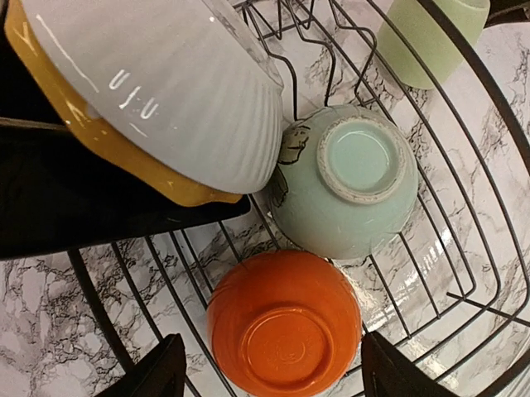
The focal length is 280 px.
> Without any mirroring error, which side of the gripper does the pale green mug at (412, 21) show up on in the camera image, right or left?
right
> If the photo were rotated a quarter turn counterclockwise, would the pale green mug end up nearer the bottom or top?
top
